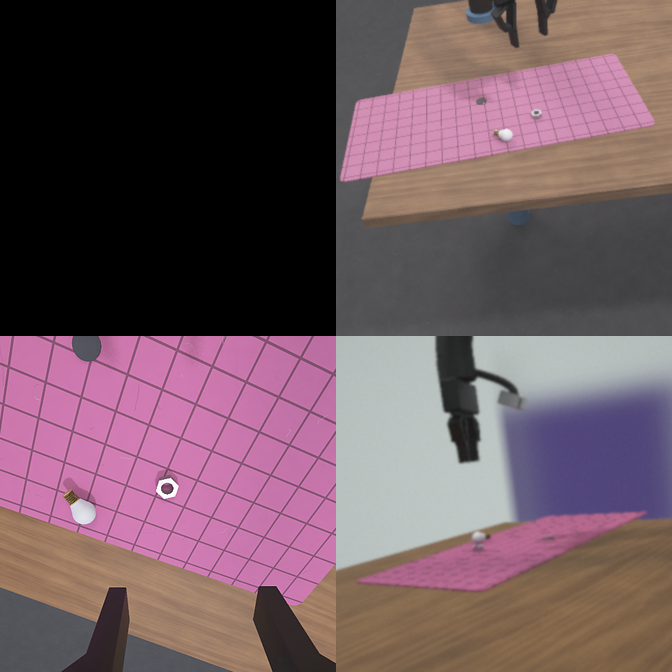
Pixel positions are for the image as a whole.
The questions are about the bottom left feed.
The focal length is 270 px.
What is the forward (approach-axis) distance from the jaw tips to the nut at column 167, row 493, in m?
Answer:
0.158m or so.
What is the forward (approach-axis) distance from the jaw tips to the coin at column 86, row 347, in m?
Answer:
0.162m or so.
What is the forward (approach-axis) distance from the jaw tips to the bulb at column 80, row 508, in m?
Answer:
0.145m or so.
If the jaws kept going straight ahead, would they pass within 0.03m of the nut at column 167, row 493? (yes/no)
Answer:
yes
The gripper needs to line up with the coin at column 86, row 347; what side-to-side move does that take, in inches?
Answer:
2.9in left or so.
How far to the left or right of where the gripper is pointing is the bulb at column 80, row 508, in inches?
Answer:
Roughly 3.6in left.
